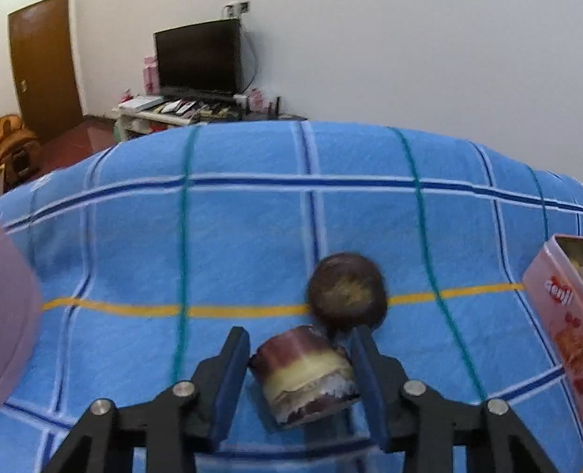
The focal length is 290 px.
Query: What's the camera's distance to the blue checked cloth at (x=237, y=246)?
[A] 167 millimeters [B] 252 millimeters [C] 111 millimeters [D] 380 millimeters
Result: A
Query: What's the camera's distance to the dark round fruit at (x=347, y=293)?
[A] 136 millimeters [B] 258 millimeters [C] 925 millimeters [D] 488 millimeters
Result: A
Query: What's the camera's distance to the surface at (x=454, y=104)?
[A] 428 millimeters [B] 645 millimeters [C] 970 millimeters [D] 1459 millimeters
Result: C
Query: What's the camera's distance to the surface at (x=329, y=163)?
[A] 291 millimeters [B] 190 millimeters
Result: B
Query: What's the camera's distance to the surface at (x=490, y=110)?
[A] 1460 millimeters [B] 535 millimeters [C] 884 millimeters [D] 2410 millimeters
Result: C
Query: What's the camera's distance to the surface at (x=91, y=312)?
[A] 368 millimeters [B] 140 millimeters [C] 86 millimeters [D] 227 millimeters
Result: B
